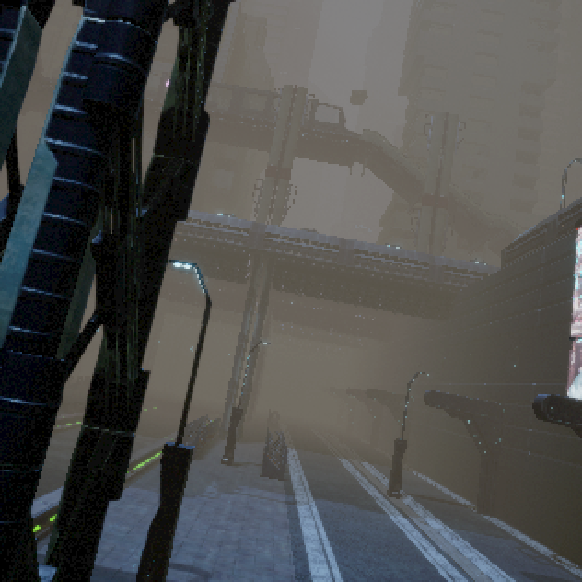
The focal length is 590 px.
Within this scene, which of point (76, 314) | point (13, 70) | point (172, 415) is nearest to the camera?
point (13, 70)

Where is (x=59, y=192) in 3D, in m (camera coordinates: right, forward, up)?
(-1.53, 3.83, 0.67)

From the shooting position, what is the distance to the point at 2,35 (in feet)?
13.0

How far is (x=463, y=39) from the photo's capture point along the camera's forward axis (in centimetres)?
6977

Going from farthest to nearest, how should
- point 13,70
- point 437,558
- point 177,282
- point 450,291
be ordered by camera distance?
point 177,282 > point 450,291 > point 437,558 > point 13,70

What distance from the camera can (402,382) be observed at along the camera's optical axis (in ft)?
171

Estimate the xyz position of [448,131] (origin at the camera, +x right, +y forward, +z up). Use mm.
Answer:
(14105, 52072, 14559)

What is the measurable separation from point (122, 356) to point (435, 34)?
244 ft

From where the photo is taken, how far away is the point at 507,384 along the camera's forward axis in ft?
92.9

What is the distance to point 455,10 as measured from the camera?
231 feet

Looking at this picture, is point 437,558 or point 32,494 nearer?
point 32,494

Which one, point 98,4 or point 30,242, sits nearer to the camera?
point 30,242

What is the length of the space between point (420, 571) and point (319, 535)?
3061 millimetres

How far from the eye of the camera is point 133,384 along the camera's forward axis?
6090 millimetres

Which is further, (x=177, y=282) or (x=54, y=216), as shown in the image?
(x=177, y=282)

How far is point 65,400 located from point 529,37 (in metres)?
65.8

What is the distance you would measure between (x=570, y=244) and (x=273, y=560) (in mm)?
17284

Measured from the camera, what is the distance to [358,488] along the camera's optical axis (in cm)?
2800

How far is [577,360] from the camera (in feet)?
73.7

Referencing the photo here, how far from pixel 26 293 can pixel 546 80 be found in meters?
77.5

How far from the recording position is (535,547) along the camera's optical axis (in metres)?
22.1

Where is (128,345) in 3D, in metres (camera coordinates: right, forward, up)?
(-1.54, 5.60, -0.48)

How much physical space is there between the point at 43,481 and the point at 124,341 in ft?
63.4
